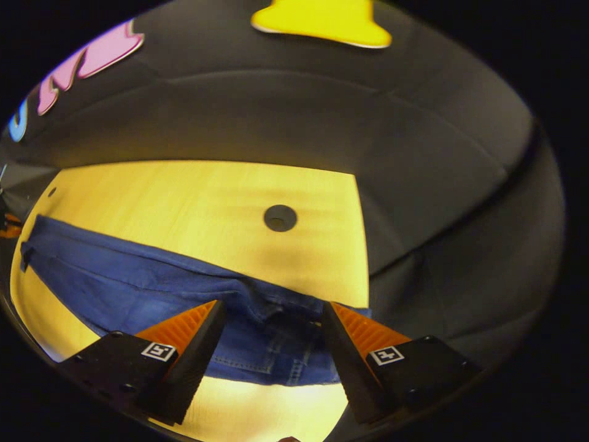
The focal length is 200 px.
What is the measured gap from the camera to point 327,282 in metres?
0.267

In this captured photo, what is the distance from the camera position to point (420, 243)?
0.447 meters

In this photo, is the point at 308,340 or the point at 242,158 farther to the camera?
the point at 242,158

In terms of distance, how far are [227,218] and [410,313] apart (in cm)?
57.4

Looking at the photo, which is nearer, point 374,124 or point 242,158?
point 374,124

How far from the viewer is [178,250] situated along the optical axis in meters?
0.263

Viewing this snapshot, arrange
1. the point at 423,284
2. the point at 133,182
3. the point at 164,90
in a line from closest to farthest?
the point at 164,90 < the point at 133,182 < the point at 423,284

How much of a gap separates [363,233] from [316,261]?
105 millimetres

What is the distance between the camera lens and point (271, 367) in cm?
17.6

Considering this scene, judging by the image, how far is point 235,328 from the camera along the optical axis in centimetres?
20.3

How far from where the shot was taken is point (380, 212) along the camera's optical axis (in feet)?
1.465

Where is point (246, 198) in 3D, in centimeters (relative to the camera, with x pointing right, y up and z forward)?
(-8.6, 4.6, 34.3)

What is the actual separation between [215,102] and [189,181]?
0.626 feet

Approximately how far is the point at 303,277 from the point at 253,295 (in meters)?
0.077

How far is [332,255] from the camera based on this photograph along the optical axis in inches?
11.62

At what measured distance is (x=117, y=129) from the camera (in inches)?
9.63

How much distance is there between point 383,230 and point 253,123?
41.3cm

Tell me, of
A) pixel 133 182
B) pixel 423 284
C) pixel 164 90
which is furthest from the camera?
pixel 423 284

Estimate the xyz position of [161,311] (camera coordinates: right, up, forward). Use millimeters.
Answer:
(-176, -141, 195)

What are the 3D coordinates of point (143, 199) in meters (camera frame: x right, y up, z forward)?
(-0.303, 0.052, 0.310)

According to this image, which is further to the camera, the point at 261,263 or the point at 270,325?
the point at 261,263

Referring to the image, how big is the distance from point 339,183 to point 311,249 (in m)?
0.183

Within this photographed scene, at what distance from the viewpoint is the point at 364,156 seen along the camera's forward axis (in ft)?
1.134
